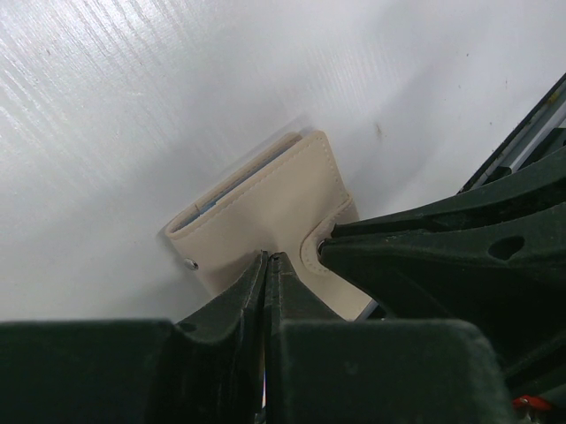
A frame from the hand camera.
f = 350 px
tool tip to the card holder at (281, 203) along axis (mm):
19
